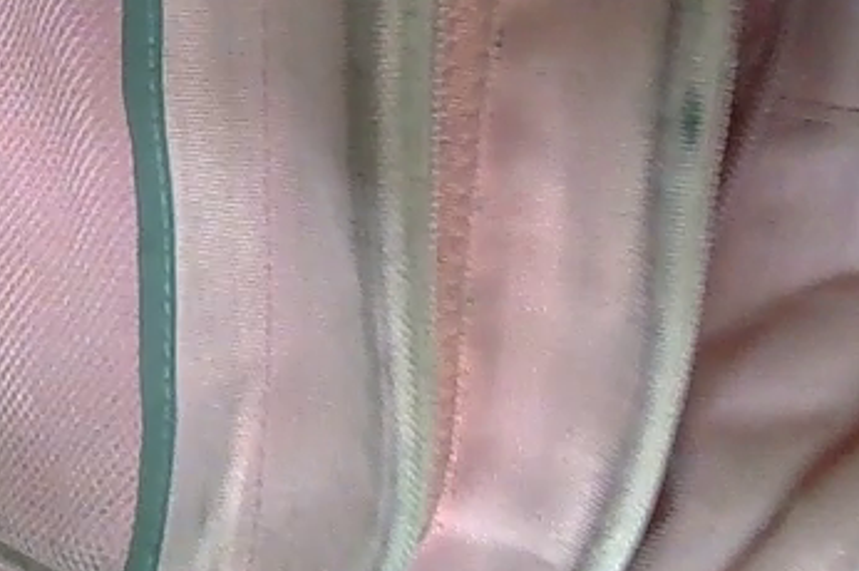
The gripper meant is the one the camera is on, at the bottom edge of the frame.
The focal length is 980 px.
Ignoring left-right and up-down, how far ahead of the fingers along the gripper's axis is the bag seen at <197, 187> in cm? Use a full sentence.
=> Depth-wise, along the approach, the bag seen at <197, 187> lies in front of the fingers by 6.8 centimeters.
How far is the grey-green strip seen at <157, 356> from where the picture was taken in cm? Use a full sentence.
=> The distance between the lens and the grey-green strip seen at <157, 356> is 16.4 centimeters.
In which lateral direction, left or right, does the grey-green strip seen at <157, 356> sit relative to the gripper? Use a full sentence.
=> To line up with the grey-green strip seen at <157, 356>, the gripper must shift left.
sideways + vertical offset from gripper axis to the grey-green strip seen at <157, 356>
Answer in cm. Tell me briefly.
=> Shift 4.9 centimeters left and 2.6 centimeters down.
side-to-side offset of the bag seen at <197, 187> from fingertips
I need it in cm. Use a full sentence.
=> Measured left/right from the fingertips, the bag seen at <197, 187> sits 3.9 centimeters left.
